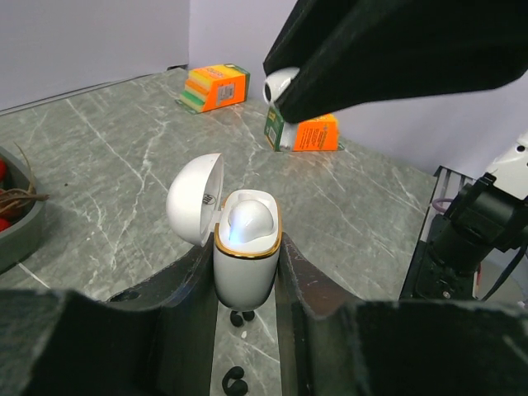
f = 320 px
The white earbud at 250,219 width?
0.015 metres
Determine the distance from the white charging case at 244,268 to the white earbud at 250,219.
0.016 metres
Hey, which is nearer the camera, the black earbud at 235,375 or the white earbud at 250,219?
the white earbud
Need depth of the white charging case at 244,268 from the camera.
0.098 metres
